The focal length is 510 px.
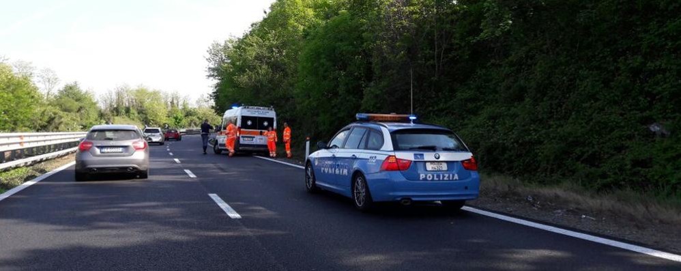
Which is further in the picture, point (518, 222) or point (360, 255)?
point (518, 222)

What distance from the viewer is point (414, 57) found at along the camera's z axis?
19.7 metres

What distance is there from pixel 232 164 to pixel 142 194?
833 centimetres

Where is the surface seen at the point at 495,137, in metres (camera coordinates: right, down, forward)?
(4.18, 0.06, 13.69)

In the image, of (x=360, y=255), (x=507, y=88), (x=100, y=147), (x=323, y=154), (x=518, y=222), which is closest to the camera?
(x=360, y=255)

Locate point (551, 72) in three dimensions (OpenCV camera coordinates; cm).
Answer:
(628, -187, 1511)

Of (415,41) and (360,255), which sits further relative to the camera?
(415,41)

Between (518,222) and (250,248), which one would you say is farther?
(518,222)

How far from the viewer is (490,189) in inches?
399

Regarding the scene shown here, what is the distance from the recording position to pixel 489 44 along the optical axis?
2020 cm

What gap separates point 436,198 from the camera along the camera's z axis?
7387 mm

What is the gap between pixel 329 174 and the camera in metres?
9.19

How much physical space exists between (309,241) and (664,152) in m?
7.34

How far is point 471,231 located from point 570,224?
1.47 m

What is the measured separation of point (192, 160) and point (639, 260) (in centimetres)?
1735

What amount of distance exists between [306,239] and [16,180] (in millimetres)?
9294

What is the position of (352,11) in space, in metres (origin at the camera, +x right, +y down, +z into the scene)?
(0.55, -5.71, 23.50)

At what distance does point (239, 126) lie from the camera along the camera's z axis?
23.3m

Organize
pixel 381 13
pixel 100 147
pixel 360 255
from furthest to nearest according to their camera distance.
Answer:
1. pixel 381 13
2. pixel 100 147
3. pixel 360 255

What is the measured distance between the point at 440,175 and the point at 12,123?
7139 cm

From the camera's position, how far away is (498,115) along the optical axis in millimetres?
15656

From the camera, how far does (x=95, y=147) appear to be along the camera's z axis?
39.9 feet

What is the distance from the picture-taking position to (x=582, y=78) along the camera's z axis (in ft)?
44.3
